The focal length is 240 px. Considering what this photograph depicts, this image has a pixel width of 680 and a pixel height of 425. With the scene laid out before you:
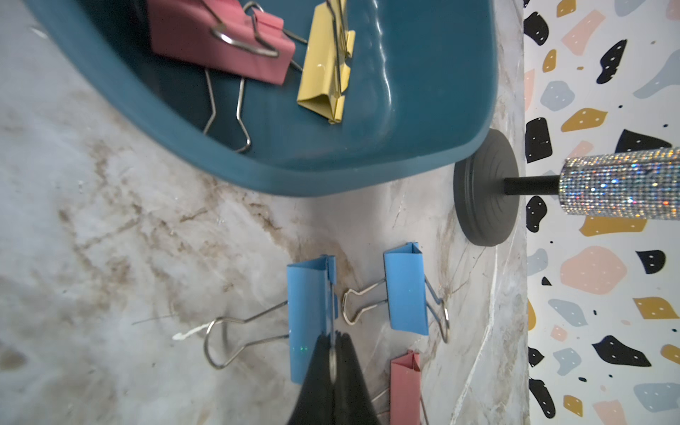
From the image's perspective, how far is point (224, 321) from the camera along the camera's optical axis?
10.8 cm

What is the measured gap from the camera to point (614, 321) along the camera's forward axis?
0.972ft

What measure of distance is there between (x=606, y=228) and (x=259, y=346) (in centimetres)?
42.2

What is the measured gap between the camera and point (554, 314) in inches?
13.42

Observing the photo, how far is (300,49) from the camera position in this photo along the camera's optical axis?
0.128 metres

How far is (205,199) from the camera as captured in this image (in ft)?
0.343

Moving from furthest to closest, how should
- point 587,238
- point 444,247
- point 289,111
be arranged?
point 587,238, point 444,247, point 289,111

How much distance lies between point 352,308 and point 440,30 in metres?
0.162

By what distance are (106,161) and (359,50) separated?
0.141 m

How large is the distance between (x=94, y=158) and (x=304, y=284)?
88 mm

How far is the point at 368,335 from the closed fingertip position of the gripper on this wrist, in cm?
7.3

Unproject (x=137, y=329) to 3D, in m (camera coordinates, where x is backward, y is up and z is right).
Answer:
(-0.091, -0.042, -0.076)

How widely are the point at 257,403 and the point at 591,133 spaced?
0.452m

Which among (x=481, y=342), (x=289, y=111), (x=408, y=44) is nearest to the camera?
(x=289, y=111)

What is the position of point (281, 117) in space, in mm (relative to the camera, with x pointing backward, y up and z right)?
(-121, 44, -27)

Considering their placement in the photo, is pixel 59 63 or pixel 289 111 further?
pixel 289 111

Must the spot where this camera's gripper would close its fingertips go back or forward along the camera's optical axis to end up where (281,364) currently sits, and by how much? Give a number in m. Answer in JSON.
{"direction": "forward", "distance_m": 0.029}

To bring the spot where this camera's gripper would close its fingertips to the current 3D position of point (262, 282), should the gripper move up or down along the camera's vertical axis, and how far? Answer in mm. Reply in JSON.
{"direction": "up", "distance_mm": 17}

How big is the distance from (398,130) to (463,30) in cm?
5.7

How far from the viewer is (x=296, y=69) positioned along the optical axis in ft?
0.414

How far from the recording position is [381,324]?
0.166 meters

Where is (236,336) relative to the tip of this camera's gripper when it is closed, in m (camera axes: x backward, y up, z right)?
(-0.017, -0.004, -0.047)

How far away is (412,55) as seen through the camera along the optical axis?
14.9 centimetres

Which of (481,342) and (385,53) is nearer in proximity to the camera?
(385,53)

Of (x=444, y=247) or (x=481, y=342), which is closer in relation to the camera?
(x=444, y=247)

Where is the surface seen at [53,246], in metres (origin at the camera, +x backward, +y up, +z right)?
(-0.079, -0.011, -0.094)

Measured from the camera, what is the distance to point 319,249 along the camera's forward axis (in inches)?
5.43
